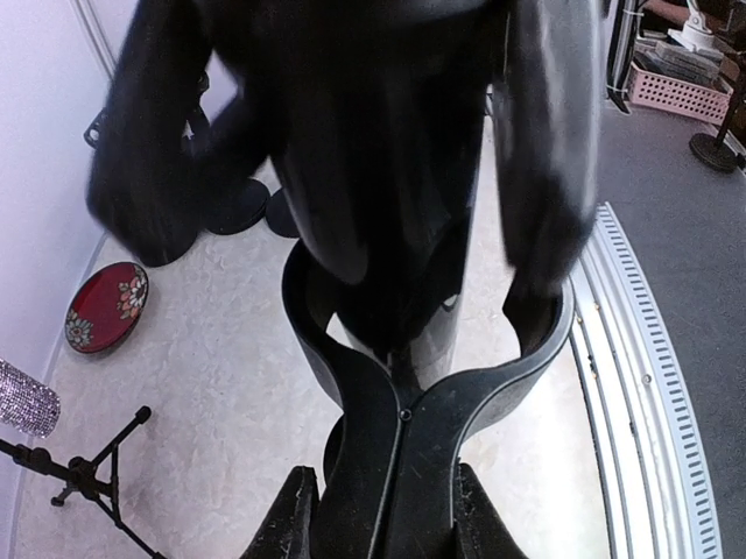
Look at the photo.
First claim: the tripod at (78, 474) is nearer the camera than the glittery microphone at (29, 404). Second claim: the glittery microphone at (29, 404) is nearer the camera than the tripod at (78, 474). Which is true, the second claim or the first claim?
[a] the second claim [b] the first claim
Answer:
a
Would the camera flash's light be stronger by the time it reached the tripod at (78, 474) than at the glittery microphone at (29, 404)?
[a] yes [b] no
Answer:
b
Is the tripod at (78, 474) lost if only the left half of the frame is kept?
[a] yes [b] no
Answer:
b
